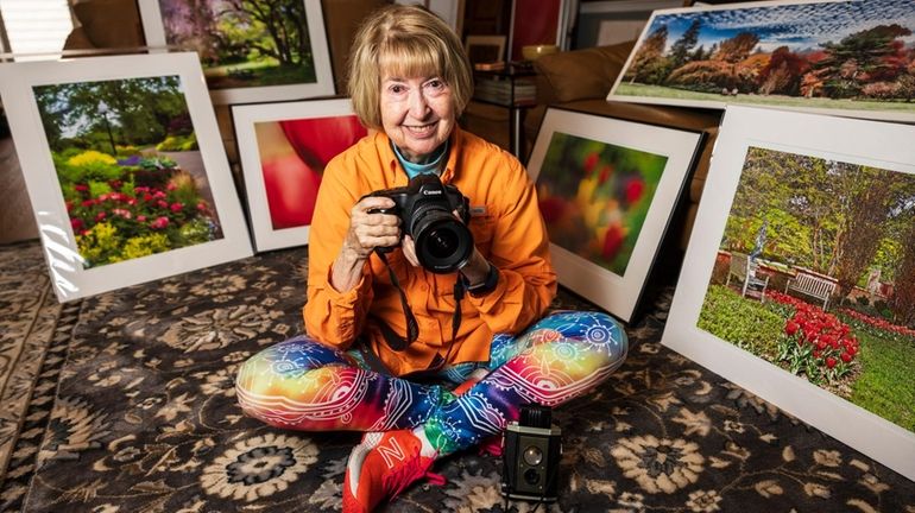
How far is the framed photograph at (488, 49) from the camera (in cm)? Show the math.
Endpoints: (466, 48), (505, 48)
True span: about 23.5 cm
Span in pixels = 505 - 466 = 39 px
Focal length: about 610 px
Distance = focal length * true span / span in pixels = 610 * 23.5 / 39 = 367.6 cm
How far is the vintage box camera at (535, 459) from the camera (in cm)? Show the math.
Endpoints: (533, 403), (530, 501)
True span: about 17.3 cm
Span in pixels = sqrt((533 - 530)^2 + (501 - 403)^2) = 98 px
Distance = focal length * true span / span in pixels = 610 * 17.3 / 98 = 107.7 cm
